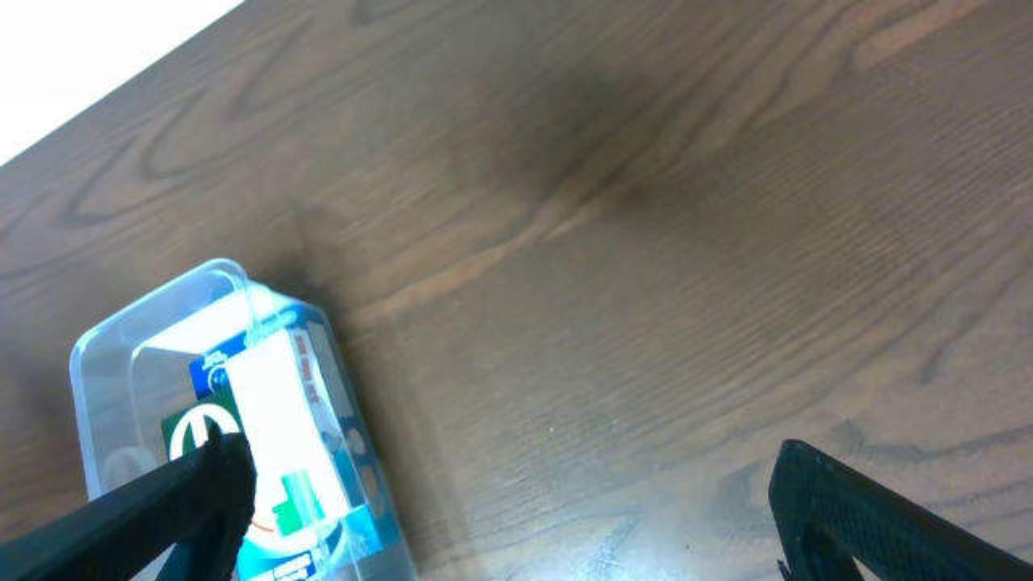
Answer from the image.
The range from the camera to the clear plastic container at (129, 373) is 34.3 cm.
